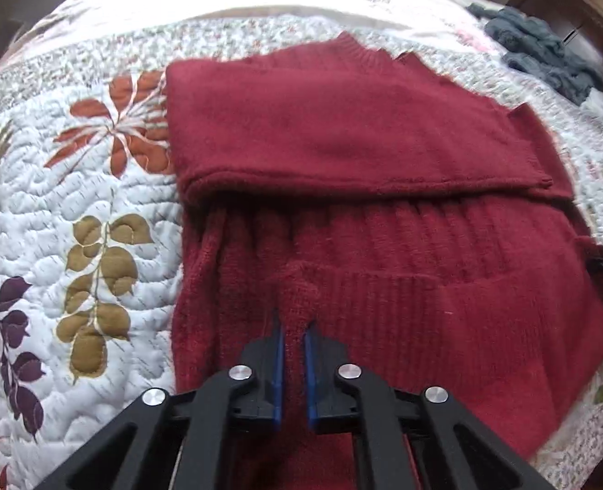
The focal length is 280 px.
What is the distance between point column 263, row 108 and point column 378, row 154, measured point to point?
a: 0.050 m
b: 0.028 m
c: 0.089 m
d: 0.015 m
c

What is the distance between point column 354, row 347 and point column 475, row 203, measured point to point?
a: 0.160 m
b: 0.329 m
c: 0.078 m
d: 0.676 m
a

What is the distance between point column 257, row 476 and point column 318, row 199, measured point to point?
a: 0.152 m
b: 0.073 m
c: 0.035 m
a

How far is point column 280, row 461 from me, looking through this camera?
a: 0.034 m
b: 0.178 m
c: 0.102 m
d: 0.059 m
c

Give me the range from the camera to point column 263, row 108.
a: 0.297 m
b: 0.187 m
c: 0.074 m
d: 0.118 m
b

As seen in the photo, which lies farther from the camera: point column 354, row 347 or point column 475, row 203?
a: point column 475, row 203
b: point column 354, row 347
a

